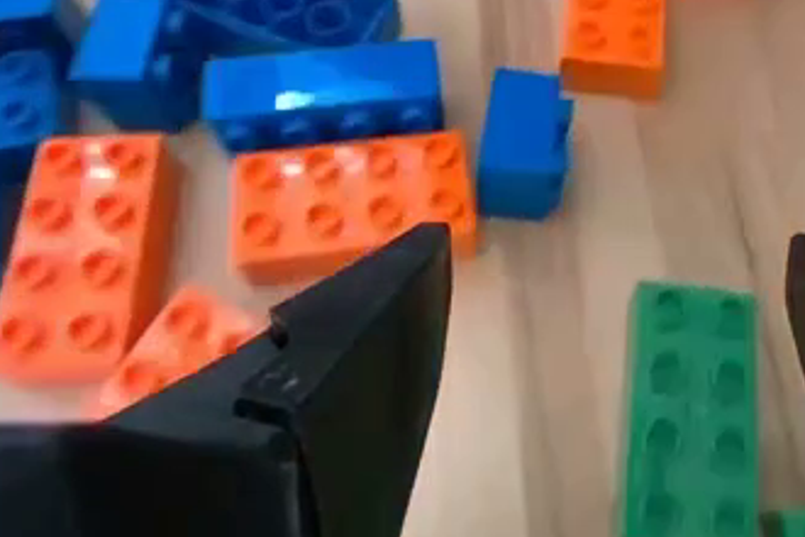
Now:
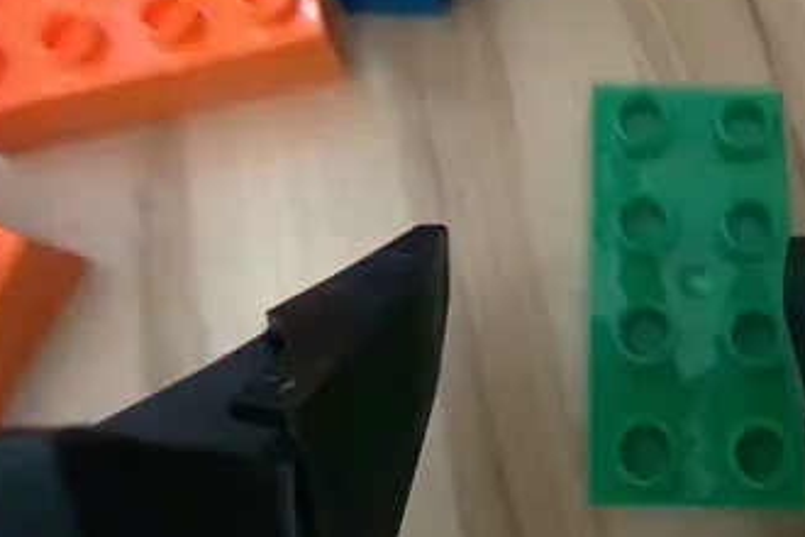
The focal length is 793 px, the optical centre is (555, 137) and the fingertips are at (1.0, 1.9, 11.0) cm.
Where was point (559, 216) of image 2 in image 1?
[609, 361]
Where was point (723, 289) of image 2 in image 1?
[712, 415]
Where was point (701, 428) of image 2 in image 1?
[694, 503]
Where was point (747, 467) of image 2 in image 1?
[720, 529]
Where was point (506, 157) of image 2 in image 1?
[576, 318]
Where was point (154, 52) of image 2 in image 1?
[372, 233]
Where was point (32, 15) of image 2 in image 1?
[301, 203]
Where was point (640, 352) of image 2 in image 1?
[659, 448]
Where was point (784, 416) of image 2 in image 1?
[745, 499]
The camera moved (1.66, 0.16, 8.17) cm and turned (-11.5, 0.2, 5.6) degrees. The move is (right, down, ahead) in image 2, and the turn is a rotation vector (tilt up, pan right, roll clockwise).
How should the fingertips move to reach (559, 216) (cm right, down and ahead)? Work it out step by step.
Same point in image 1: (609, 361)
Lens distortion: small
Corrected for the turn = (609, 361) rotated by (11.5, -0.2, -5.6) degrees = (618, 191)
Disparity in x = 618 - 559 = 59 px
Pixels from centre = 618 - 555 = 63 px
Depth = (focal length * move right - pixels from centre * move ahead) / disparity = (793 * 1.66 - 63 * 8.17) / 59 = (1316.38 - 514.71) / 59 = 801.67 / 59 = 13.6 cm
Right of the camera = (x - centre x) * depth / focal length = (559 - 555) * 13.6 / 793 = 0.1 cm
Down from the camera = (y - centre y) * depth / focal length = (216 - 137) * 13.6 / 793 = 1.4 cm
Offset = (right, down, depth) - fingertips = (0.1, 1.4, 13.6) - (1.0, 1.9, 11.0) = (-0.9, -0.5, 2.6) cm
Between the fingers? no
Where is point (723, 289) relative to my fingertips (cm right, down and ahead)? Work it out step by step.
Same point in image 1: (712, 415)
Lens distortion: small
Corrected for the turn = (712, 415) rotated by (11.5, -0.2, -5.6) degrees = (720, 231)
Disparity in y = 231 - 289 = -58 px
Pixels from centre = 231 - 137 = 94 px
Depth = (focal length * move down - pixels from centre * move ahead) / disparity = (793 * 0.16 - 94 * 8.17) / (-58) = (126.88 - 767.98) / (-58) = -641.1 / (-58) = 11.1 cm
Right of the camera = (x - centre x) * depth / focal length = (723 - 555) * 11.1 / 793 = 2.4 cm
Down from the camera = (y - centre y) * depth / focal length = (289 - 137) * 11.1 / 793 = 2.1 cm
Offset = (right, down, depth) - fingertips = (2.4, 2.1, 11.1) - (1.0, 1.9, 11.0) = (1.4, 0.2, 0.1) cm
Between the fingers? yes
